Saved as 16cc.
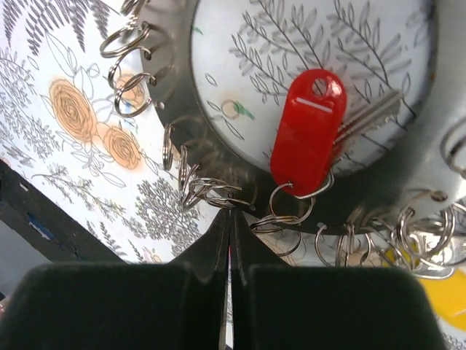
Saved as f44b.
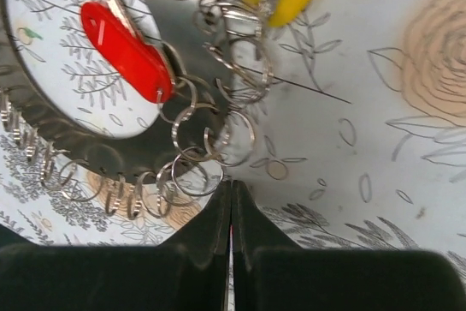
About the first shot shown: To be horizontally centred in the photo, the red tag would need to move left.
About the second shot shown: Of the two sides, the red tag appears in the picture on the left.
